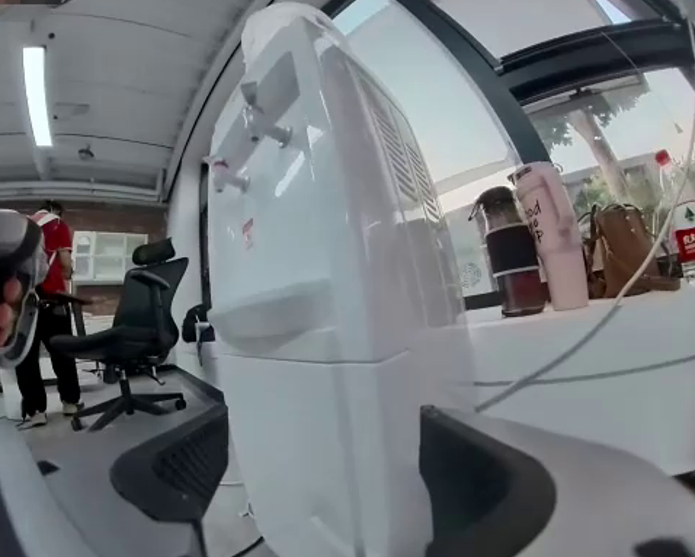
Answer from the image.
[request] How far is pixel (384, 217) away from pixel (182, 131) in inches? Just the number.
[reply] 113.8
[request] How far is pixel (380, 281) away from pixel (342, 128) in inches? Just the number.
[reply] 5.1
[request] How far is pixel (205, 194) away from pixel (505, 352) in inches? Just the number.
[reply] 115.4
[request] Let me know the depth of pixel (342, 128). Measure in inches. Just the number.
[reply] 6.5
